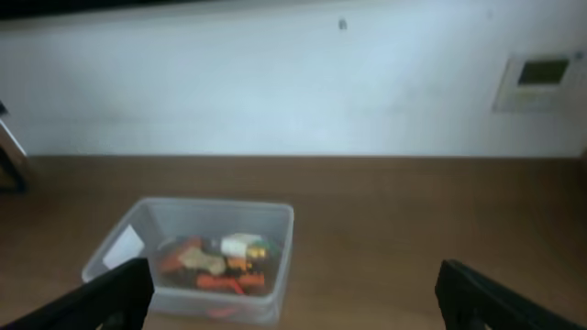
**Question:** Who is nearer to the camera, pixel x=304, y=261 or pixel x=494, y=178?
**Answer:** Pixel x=304, y=261.

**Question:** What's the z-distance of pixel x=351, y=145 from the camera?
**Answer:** 31.2 inches.

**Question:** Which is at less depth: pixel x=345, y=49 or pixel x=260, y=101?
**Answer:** Pixel x=345, y=49.

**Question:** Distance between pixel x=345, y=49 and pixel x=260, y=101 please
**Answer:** 9.4 inches.

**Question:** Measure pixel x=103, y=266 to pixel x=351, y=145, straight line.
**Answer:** 23.8 inches.

